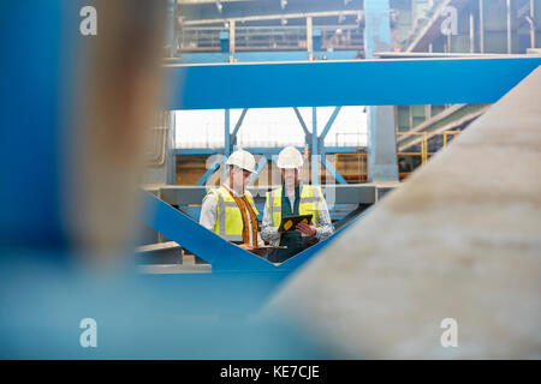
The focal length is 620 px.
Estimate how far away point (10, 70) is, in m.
2.437
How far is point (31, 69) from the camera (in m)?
2.430
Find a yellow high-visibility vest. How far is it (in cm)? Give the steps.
Position in the image: (230, 214)
Endpoints: (225, 187), (232, 240)
Size in the image = √((232 - 225)² + (240 - 187)²) = 53 px
Real size ≈ 39.3 cm
Depth = focal length × real size / size in the image = 620 × 39.3 / 53 = 459.7 cm
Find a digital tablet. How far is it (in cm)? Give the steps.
Position in the image: (293, 222)
Endpoints: (278, 227), (313, 215)
Size in the image = √((313 - 278)² + (227 - 215)²) = 37 px
Real size ≈ 25.3 cm
Depth = focal length × real size / size in the image = 620 × 25.3 / 37 = 423.9 cm
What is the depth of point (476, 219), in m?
1.997
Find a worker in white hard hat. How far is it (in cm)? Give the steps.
Position in the image: (293, 207)
Endpoints: (293, 147), (293, 255)
Size in the image = 255 - 147 = 108 px
Real size ≈ 80.5 cm
Depth = focal length × real size / size in the image = 620 × 80.5 / 108 = 462.1 cm
